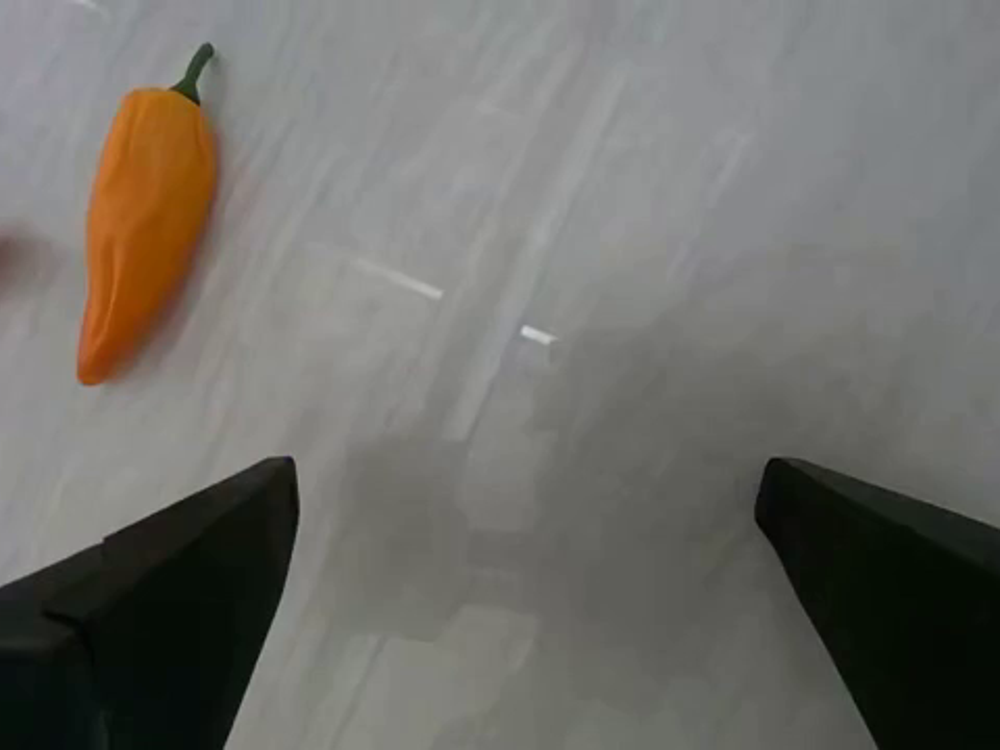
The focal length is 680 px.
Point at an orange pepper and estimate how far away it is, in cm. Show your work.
Position in the image: (155, 186)
Opposite edges: (105, 380), (180, 81)
Apparent size = √((180 − 105)² + (380 − 81)²) = 308 px
Physical size ≈ 5.8 cm
Depth = focal length × physical size ÷ apparent size = 680 × 5.8 ÷ 308 = 12.8 cm
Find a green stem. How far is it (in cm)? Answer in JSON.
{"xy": [186, 86], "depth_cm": 12.7}
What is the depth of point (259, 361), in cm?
12.7
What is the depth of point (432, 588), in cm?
12.0
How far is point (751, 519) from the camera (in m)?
0.110
